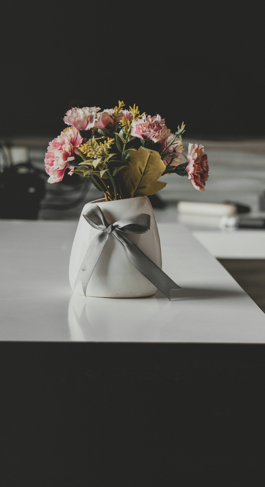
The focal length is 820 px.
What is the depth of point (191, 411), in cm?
77.5
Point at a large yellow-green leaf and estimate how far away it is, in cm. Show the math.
Position in the image: (144, 173)
Edges: (139, 196), (148, 149)
Size in pixels = √((148 − 139)² + (196 − 149)²) = 48 px
Physical size ≈ 5.2 cm
Depth = focal length × physical size / size in pixels = 820 × 5.2 / 48 = 88.8 cm
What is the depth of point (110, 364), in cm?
75.9
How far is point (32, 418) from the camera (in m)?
0.772
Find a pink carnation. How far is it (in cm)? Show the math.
Position in the image: (61, 153)
Edges: (48, 182), (74, 127)
Size in pixels = √((74 − 48)² + (182 − 127)²) = 61 px
Physical size ≈ 6.5 cm
Depth = focal length × physical size / size in pixels = 820 × 6.5 / 61 = 87.4 cm
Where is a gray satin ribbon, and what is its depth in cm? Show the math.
Position in the image: (127, 246)
Edges: (83, 215), (180, 288)
Size in pixels = √((180 − 83)² + (288 − 215)²) = 121 px
Physical size ≈ 13.0 cm
Depth = focal length × physical size / size in pixels = 820 × 13.0 / 121 = 88.1 cm
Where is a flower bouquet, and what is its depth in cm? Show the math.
Position in the image: (125, 192)
Edges: (119, 295), (122, 103)
Size in pixels = √((122 − 119)² + (295 − 103)²) = 192 px
Physical size ≈ 20.8 cm
Depth = focal length × physical size / size in pixels = 820 × 20.8 / 192 = 88.8 cm
